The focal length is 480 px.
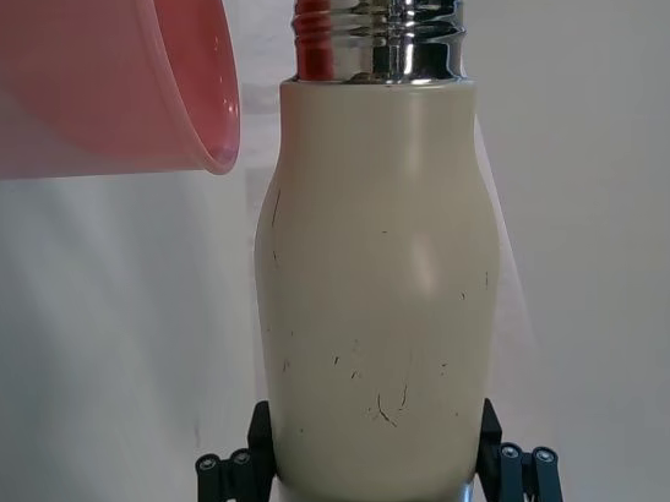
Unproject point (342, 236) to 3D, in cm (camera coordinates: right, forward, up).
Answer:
(0.2, 11.3, 0.3)

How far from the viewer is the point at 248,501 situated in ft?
0.467

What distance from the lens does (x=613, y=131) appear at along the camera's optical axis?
597mm

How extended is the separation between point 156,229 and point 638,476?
615mm

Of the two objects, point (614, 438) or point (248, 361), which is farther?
point (614, 438)

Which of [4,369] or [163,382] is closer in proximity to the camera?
[4,369]

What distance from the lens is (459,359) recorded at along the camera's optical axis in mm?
127

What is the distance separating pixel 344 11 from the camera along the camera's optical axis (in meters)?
0.102

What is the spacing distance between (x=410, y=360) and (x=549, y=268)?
54.0 centimetres

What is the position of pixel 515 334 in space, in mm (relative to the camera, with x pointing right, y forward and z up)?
(200, 525, -93)

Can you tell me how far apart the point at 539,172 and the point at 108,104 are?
0.604 metres

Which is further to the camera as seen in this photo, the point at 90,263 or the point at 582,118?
the point at 582,118

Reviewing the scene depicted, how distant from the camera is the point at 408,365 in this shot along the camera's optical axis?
122 millimetres

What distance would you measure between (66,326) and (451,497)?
0.153 meters

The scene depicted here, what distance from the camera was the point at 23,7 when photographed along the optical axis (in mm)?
89

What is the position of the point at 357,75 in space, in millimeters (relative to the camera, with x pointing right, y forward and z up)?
(5, 105, 38)

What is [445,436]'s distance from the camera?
0.447 ft

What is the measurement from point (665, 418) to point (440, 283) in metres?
0.627

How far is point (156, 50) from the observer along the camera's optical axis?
3.56 inches

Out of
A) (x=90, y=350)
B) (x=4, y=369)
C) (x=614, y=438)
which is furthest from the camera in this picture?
(x=614, y=438)

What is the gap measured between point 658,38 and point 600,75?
7.8cm

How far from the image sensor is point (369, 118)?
0.104 metres

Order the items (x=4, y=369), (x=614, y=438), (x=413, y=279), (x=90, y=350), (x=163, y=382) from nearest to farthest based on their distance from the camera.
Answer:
(x=413, y=279)
(x=4, y=369)
(x=90, y=350)
(x=163, y=382)
(x=614, y=438)
